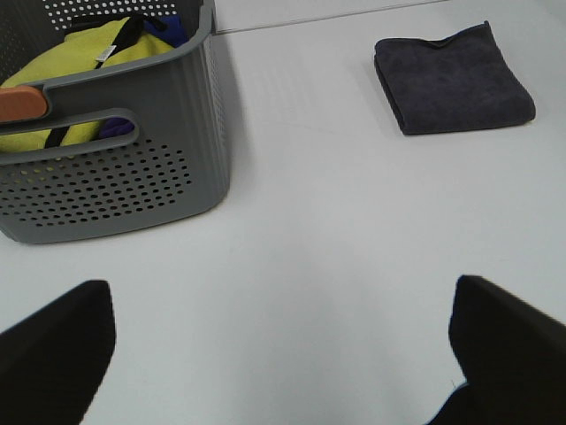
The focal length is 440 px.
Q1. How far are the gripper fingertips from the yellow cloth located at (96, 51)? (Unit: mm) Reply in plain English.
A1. The gap from the gripper tips to the yellow cloth located at (96, 51) is around 437 mm.

